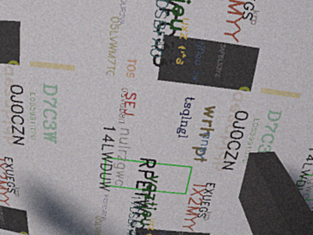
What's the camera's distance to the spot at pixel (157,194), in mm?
117 mm.

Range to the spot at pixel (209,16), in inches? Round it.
4 in.

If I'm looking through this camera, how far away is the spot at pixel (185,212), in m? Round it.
0.12 m.

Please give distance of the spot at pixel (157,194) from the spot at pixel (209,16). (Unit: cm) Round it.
7 cm.

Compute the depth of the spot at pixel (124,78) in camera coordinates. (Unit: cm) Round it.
10 cm.

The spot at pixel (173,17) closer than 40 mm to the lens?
No.

